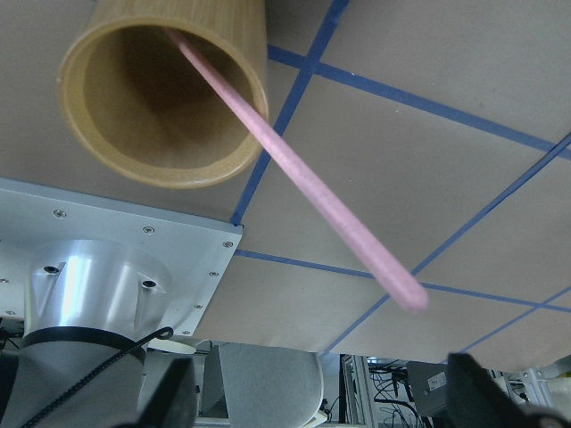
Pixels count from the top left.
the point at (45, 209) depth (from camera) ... 14.7 in
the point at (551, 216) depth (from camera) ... 17.1 in
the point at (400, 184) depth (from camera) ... 15.2 in
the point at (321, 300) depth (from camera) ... 21.8 in
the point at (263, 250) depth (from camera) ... 18.0 in
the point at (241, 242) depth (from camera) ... 17.4 in
